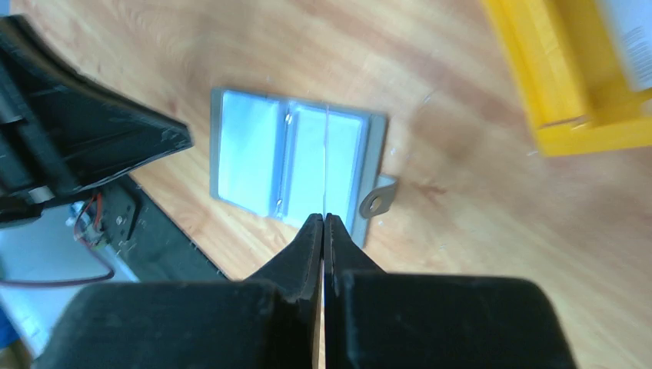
From the camera, how far is the point at (107, 108)?
[A] 21.0 cm
[B] 72.2 cm
[C] 38.9 cm
[A]
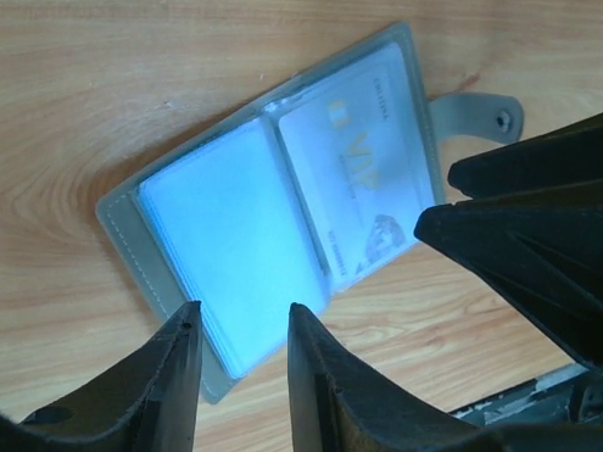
From the camera, how far is the point at (156, 374)?
[A] 4.1 cm
[B] 19.3 cm
[C] 8.9 cm
[C]
